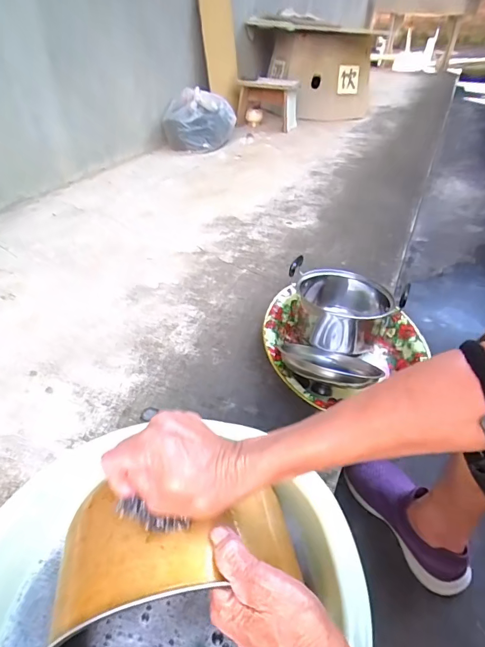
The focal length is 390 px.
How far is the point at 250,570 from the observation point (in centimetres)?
26.8

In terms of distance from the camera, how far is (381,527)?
0.66 meters

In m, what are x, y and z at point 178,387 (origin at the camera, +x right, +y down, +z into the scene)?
(-0.118, 0.117, 0.714)

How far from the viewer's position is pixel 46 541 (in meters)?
0.42

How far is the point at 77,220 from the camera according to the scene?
1205mm

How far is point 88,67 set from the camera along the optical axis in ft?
4.49

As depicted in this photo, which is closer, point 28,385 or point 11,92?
point 28,385

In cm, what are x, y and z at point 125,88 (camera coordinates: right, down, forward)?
(-45.2, -90.7, 150.2)

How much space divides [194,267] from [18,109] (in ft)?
2.69

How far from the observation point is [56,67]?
4.143 ft

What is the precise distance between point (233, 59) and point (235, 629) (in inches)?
81.23

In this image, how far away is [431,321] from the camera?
1.12 meters

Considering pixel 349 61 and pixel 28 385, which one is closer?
pixel 28 385

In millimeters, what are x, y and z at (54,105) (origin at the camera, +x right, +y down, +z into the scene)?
(-631, -728, 1301)

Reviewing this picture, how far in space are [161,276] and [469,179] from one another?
1983 mm

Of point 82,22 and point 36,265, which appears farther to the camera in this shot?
point 82,22

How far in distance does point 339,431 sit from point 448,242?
147.5 centimetres

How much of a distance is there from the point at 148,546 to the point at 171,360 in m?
0.49

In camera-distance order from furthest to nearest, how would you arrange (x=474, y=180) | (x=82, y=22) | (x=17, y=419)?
(x=474, y=180) → (x=82, y=22) → (x=17, y=419)

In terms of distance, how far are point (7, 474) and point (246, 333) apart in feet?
1.60

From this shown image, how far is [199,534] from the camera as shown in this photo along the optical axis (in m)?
0.30

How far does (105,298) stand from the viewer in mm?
921

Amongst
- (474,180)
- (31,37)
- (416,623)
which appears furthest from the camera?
(474,180)
